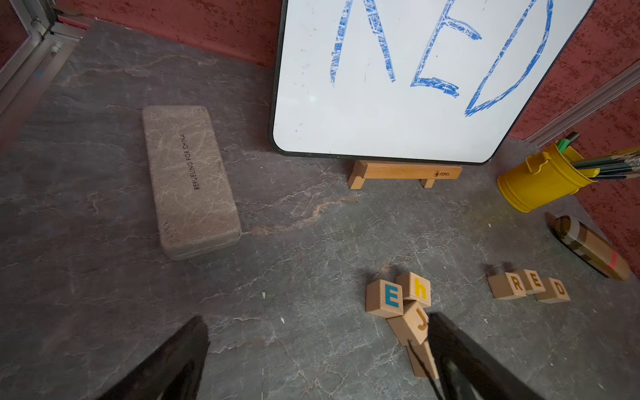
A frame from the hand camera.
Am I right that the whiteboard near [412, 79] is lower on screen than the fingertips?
No.
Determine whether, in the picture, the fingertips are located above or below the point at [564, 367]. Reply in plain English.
In the picture, the fingertips are above the point at [564, 367].
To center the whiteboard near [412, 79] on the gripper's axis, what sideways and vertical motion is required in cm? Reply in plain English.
Go 11.2 cm right and 8.5 cm up.
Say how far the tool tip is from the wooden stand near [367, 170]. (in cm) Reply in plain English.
The gap is 22.1 cm.
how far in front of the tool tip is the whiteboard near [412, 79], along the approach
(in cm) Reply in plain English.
That'd be 23.4 cm.
